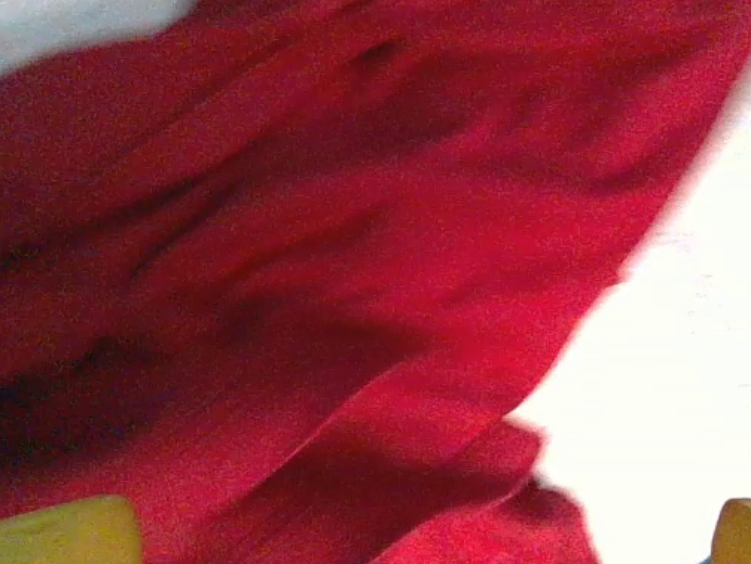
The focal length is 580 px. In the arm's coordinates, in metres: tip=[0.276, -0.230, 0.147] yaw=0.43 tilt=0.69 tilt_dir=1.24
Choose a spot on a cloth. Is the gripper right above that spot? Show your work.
Cloth: pixel (271, 247)
Spot straight below the gripper: (241, 414)
Error right in the image ≈ 0.002 m
Error up in the image ≈ 0.057 m
Image right, in the arm's axes = (cos(yaw), sin(yaw)) = (cos(0.43), sin(0.43)) = (0.909, 0.417)
Image up, in the arm's axes = (-sin(yaw), cos(yaw)) = (-0.417, 0.909)
Move = error right × image right + error up × image up = 0.002 × (0.909, 0.417) + 0.057 × (-0.417, 0.909) = (-0.022, 0.053) m
Target = tip + move = (0.276, -0.230) + (-0.022, 0.053) = (0.254, -0.177) m
Distance to move = √((-0.022)² + 0.053²) = 0.057 m
Lined up (within 0.02 m)? 0.057 ≥ 0.02, so no
